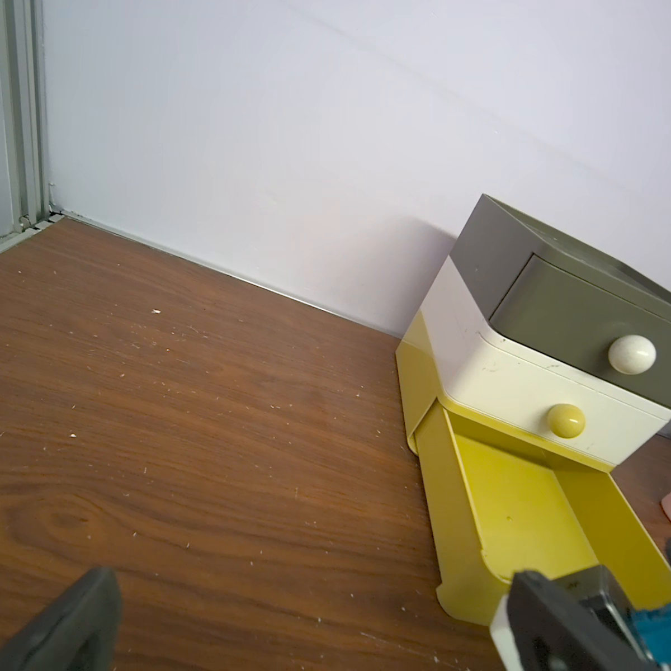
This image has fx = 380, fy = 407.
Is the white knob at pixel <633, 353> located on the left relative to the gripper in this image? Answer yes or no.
No.
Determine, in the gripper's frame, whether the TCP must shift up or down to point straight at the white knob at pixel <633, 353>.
Down.
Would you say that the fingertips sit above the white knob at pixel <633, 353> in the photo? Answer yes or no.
No.
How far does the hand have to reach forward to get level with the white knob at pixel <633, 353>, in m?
0.198 meters.
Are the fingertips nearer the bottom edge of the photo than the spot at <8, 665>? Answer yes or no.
No.
